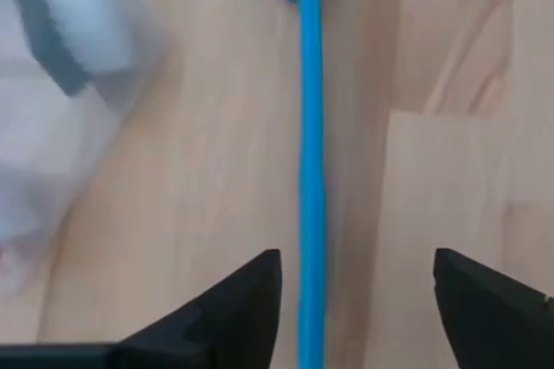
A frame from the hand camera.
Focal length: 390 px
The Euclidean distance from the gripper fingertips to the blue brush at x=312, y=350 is 2.0 inches.
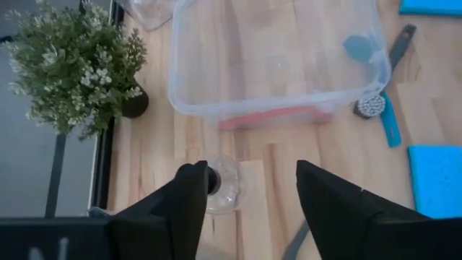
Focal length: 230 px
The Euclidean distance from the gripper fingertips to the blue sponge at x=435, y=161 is 14.1 inches.
